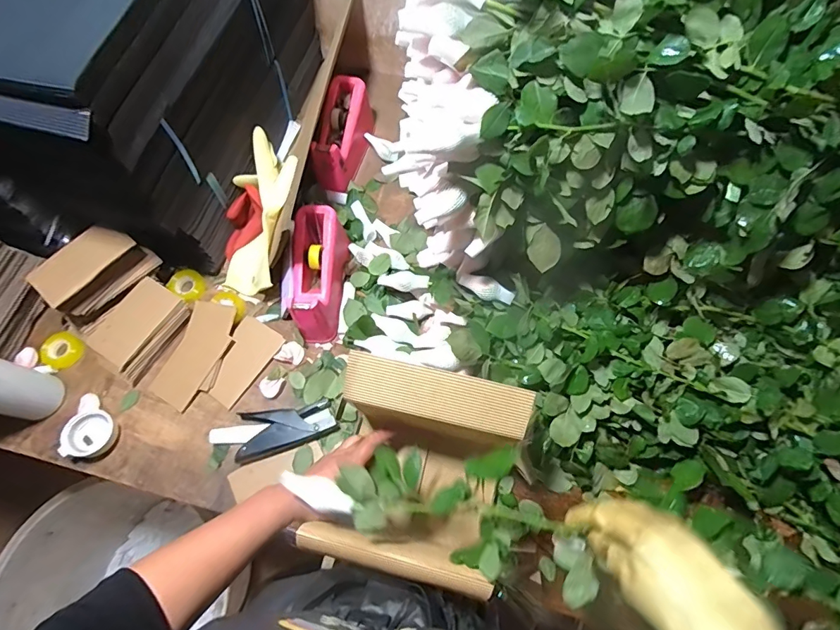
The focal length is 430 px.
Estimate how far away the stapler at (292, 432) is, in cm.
64.5
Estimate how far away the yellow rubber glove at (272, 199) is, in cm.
74.0
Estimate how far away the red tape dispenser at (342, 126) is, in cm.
80.9
